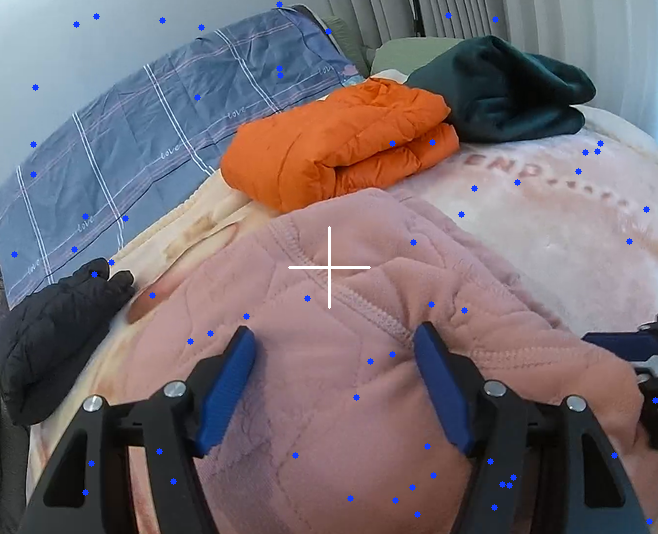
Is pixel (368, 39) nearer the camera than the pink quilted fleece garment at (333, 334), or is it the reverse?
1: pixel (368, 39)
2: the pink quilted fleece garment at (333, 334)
2: the pink quilted fleece garment at (333, 334)
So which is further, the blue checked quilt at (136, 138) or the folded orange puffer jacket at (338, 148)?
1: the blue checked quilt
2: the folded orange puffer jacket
1: the blue checked quilt
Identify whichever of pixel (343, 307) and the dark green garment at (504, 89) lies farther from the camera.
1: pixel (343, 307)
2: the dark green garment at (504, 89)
2: the dark green garment at (504, 89)
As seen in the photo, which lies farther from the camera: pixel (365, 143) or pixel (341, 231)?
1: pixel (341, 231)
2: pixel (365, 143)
2: pixel (365, 143)
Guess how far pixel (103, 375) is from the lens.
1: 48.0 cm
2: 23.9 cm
2: 23.9 cm
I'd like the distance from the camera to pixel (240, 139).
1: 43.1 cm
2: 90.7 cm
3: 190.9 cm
1: 43.1 cm
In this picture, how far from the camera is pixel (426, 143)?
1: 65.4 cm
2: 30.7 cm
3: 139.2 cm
2: 30.7 cm
